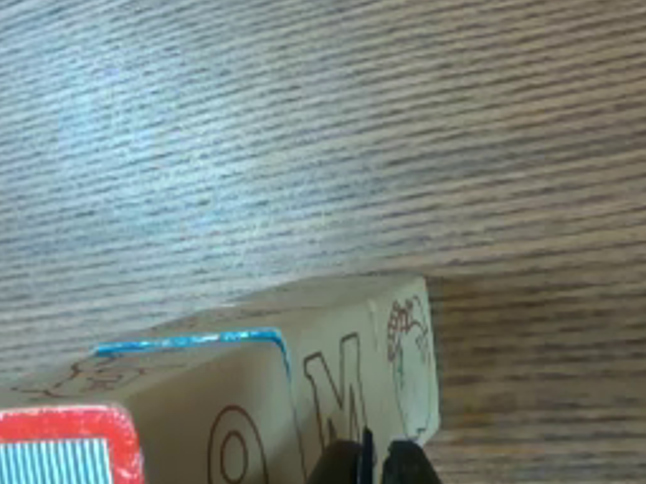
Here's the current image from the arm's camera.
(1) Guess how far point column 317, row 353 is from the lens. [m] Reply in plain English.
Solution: The image puts point column 317, row 353 at a depth of 0.105 metres.
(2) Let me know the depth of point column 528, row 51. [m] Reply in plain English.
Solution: By my estimate, point column 528, row 51 is 0.146 metres from the camera.
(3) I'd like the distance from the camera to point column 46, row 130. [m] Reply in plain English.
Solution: Point column 46, row 130 lies at roughly 0.190 metres from the camera.
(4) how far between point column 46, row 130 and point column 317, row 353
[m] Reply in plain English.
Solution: Between point column 46, row 130 and point column 317, row 353, the distance is 0.113 metres.
